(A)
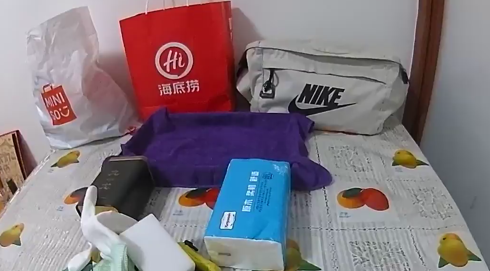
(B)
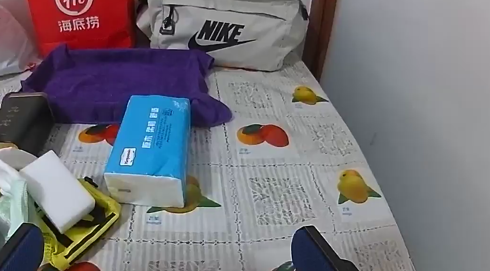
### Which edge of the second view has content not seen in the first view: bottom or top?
Bottom

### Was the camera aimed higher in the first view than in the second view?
Yes

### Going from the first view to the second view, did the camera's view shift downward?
Yes

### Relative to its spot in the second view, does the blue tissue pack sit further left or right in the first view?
Right

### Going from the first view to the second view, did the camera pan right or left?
Right

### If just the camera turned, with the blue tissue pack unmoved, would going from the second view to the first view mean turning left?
Yes

